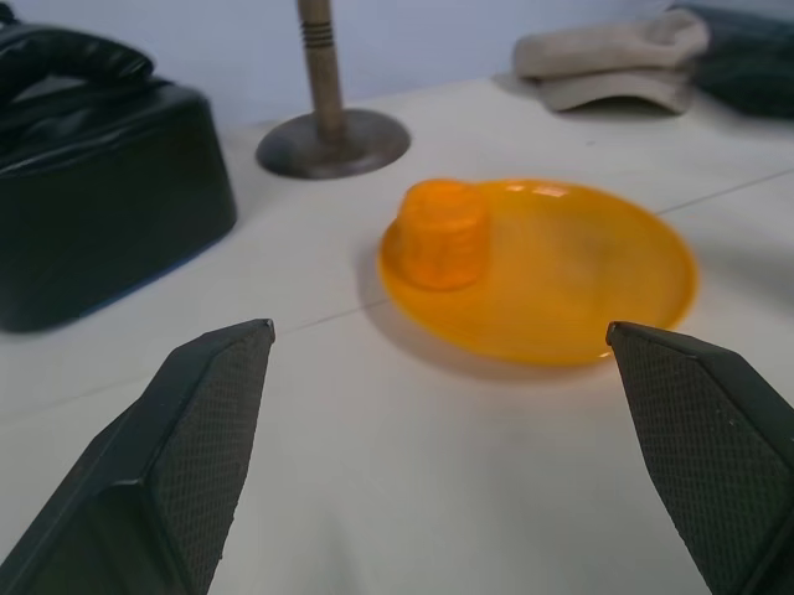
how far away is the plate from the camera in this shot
0.308 m
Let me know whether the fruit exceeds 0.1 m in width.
No
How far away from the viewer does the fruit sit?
0.284 m
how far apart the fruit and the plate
0.098 m
